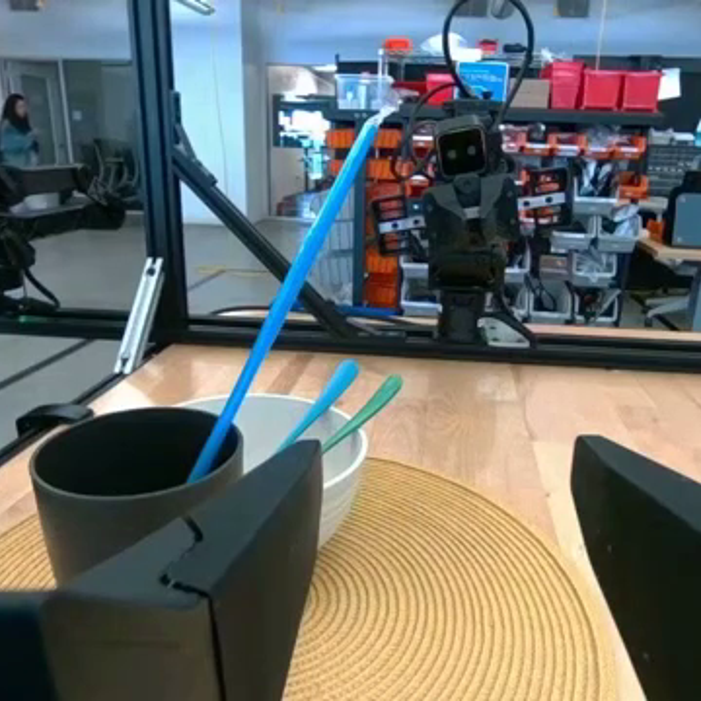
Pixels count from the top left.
How far ahead of the fingertips is the bowl at (x=271, y=411), measured along the gripper's pointing direction? I need it in cm. Just the number. -> 30.1
How far would my fingertips travel in a straight line to get to the blue handle at (x=215, y=437)? I need it in cm. Just the number. -> 16.7
How much farther forward along the gripper's axis is the blue utensil at (x=349, y=368) than the fingertips? I need it in cm. Just the number. -> 30.1
What's the lateral misalignment of the blue utensil at (x=349, y=368) relative to the jaws? I need it in cm. -> 3.5 left
Horizontal alignment with the bowl at (x=271, y=411) requires moving which way, left or right? -> left
